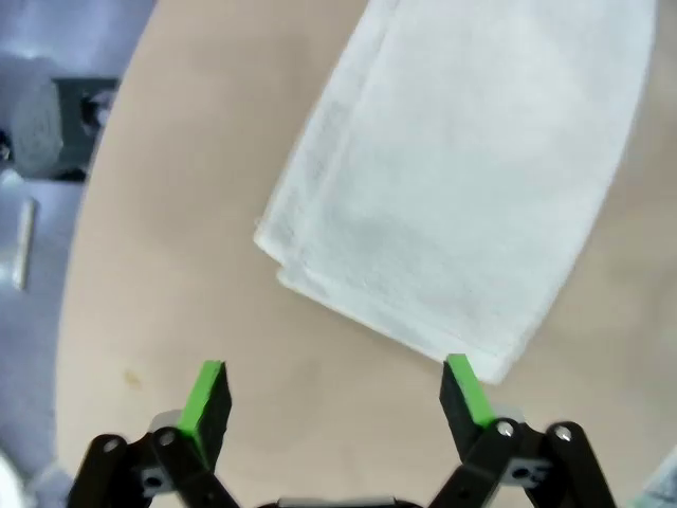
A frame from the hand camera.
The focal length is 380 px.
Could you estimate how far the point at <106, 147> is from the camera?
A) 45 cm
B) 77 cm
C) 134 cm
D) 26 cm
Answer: D) 26 cm
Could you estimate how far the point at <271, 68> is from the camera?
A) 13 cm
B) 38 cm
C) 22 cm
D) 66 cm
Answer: C) 22 cm
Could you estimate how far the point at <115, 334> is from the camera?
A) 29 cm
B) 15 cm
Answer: A) 29 cm
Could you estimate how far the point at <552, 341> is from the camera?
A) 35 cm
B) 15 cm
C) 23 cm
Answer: C) 23 cm
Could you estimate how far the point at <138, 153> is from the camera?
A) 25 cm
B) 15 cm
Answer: A) 25 cm
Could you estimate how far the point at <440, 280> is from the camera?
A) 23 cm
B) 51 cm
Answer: A) 23 cm
